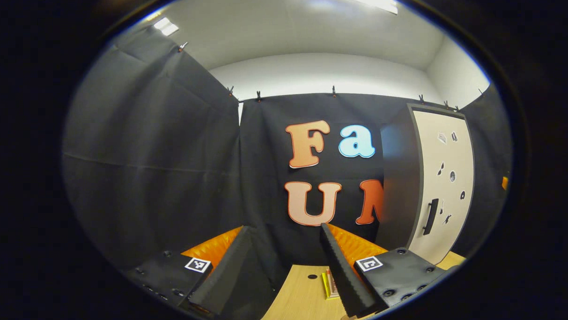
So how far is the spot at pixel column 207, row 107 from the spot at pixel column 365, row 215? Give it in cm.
approximately 112 cm
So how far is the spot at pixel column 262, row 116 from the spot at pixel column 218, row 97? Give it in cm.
approximately 38 cm
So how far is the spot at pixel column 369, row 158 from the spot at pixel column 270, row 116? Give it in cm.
approximately 74 cm
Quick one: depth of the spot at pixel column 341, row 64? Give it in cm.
approximately 148 cm
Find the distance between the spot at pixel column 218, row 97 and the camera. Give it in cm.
approximately 77 cm
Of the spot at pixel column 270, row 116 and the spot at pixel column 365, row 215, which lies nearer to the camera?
the spot at pixel column 365, row 215
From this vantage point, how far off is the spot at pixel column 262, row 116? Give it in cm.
approximately 105 cm
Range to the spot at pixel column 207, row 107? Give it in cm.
approximately 68 cm
